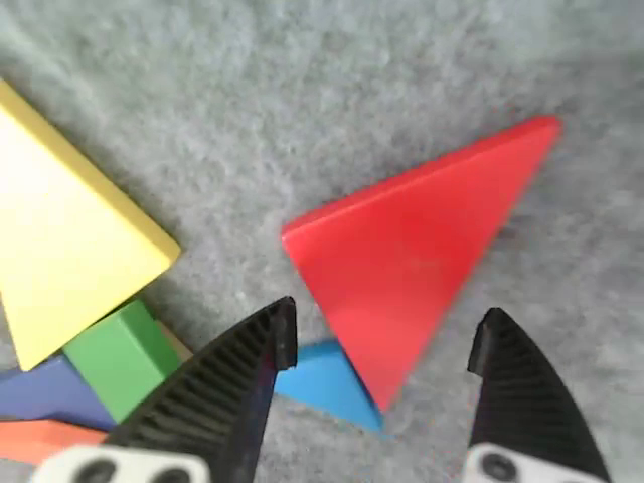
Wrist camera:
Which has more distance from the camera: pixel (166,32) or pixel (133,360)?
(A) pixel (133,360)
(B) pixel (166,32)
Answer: (A) pixel (133,360)
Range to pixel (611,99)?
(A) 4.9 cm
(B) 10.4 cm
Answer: (B) 10.4 cm
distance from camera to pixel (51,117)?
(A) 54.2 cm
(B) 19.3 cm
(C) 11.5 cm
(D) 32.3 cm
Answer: (C) 11.5 cm
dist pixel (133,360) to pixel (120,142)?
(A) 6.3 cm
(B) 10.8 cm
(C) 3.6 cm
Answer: (A) 6.3 cm
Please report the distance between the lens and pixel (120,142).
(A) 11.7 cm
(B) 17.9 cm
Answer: (A) 11.7 cm
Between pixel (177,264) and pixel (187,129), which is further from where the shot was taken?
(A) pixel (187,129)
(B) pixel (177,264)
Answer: (B) pixel (177,264)
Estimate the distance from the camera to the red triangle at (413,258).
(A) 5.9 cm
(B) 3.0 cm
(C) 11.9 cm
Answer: (C) 11.9 cm
